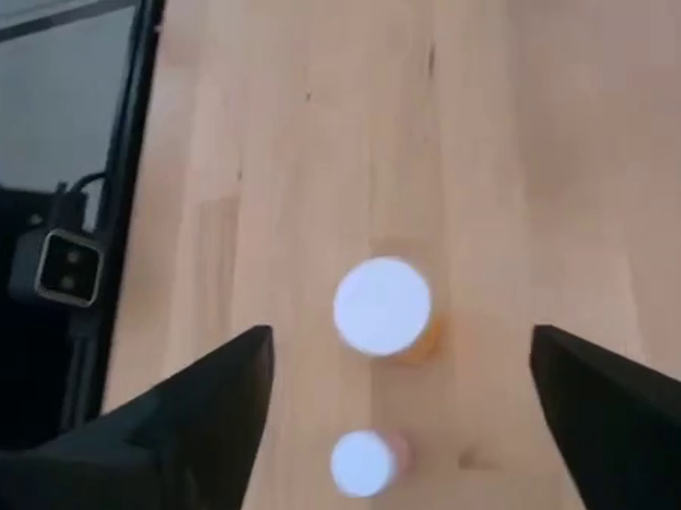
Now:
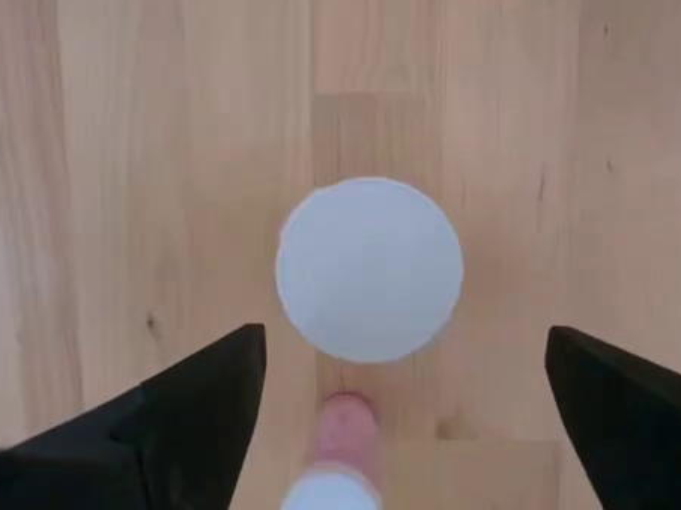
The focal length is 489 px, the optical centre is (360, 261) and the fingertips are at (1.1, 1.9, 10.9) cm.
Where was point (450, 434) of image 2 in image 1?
[470, 464]
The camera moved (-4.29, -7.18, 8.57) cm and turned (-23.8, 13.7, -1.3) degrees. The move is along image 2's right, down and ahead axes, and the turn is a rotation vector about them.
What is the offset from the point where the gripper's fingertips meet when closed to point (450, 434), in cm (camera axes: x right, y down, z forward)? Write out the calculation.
In image 1: (470, 464)
Lens distortion: small
With the camera's turn undone = (470, 464) rotated by (23.8, -13.7, 1.3) degrees = (344, 248)
Shift in y = 248 - 434 = -186 px
Pixels from centre = 248 - 261 = -13 px
Depth = (focal length × move down - pixels from centre × move ahead) / shift = (489 × (-7.18) - (-13) × 8.57) / (-186) = (-3511.02 - (-111.41)) / (-186) = -3399.61 / (-186) = 18.3 cm
Right of the camera = (x - centre x) × depth / focal length = (450 - 360) × 18.3 / 489 = 3.4 cm
Down from the camera = (y - centre y) × depth / focal length = (434 - 261) × 18.3 / 489 = 6.5 cm
Offset = (right, down, depth) - fingertips = (3.4, 6.5, 18.3) - (1.1, 1.9, 10.9) = (2.3, 4.6, 7.4) cm
Would the fingertips close on that exact spot? no
